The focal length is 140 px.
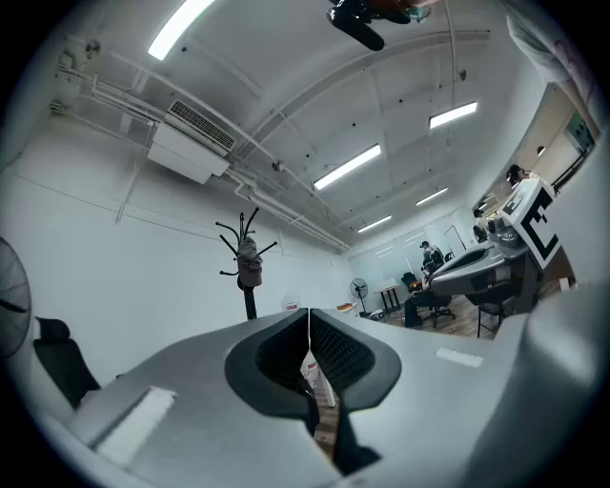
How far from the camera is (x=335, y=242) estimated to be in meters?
4.53

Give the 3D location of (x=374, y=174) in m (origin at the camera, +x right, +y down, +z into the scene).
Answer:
(1.761, -1.701, 3.353)

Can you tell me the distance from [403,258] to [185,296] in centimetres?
560.8

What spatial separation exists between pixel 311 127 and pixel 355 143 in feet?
3.24

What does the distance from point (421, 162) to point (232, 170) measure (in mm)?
4685

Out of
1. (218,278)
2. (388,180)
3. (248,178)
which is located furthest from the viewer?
(388,180)

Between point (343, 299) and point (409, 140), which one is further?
point (343, 299)

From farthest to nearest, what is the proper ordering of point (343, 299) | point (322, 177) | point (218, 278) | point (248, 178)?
point (343, 299), point (322, 177), point (248, 178), point (218, 278)

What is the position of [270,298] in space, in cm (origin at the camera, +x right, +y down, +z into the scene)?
(-55.9, 90.9, 208.9)

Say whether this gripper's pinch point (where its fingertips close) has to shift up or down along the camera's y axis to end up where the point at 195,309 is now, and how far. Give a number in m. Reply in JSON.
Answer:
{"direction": "down", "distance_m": 0.663}

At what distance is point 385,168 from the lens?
318.3 cm

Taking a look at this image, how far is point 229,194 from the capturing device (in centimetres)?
216.0

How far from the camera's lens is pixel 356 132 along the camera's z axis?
2.17 meters

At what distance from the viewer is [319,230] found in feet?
11.37

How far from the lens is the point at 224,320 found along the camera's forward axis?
1.39 meters

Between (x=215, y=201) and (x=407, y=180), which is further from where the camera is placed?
(x=407, y=180)

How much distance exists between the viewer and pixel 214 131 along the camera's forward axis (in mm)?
1162

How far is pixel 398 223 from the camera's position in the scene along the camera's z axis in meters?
4.74

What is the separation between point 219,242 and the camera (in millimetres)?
1748

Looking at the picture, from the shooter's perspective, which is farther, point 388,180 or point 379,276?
point 379,276

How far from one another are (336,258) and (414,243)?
2.80m

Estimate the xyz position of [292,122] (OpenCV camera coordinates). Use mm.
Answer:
(-217, -1790, 1816)

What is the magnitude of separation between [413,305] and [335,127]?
3519mm

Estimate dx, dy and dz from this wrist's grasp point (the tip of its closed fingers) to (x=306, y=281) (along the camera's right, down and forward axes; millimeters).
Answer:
(-8, 855, 2944)

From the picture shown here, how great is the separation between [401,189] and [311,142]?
137.63 inches

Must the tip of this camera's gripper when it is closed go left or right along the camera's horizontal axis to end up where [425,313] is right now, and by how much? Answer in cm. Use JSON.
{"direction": "right", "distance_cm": 255.2}

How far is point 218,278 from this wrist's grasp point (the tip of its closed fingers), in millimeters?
1842
